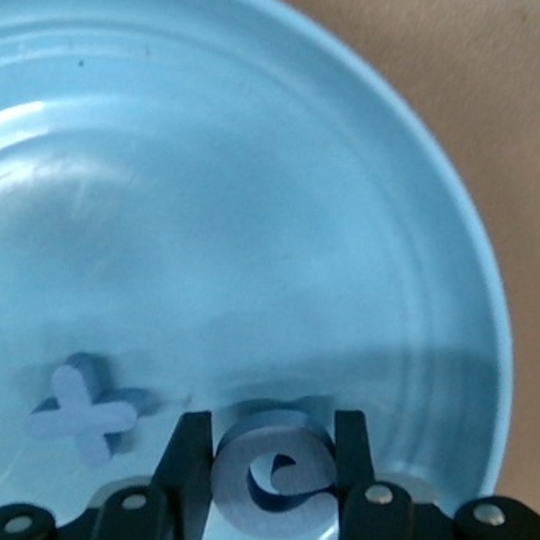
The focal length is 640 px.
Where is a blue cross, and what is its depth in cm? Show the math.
Location: (82, 413)
Endpoints: (52, 391), (124, 431)
Size in pixels = √((124 - 52)² + (431 - 391)²) = 82 px
Physical size ≈ 2.1 cm
Distance from the camera = focal length × physical size / size in pixels = 640 × 2.1 / 82 = 16.4 cm
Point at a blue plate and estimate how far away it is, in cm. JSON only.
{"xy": [64, 148], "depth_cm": 15.5}
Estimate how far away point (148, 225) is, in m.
0.159
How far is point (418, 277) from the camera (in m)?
0.154
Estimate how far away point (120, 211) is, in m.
0.158
